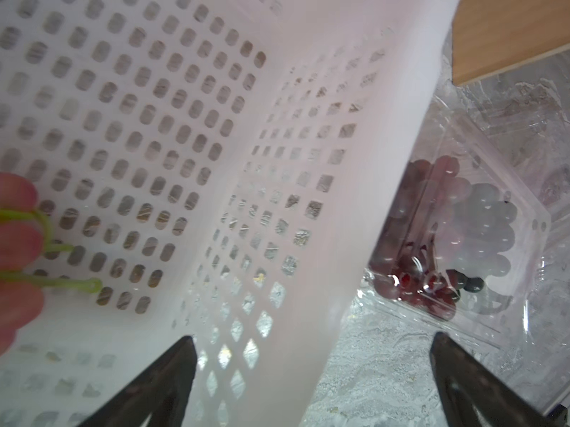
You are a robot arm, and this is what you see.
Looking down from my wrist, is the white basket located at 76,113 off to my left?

yes

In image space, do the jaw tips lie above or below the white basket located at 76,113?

below

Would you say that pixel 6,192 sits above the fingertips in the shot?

yes

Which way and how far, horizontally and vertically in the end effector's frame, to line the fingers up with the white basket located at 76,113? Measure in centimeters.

left by 12.0 centimeters, up by 7.4 centimeters

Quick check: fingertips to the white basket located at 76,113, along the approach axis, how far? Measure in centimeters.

6.6 centimeters

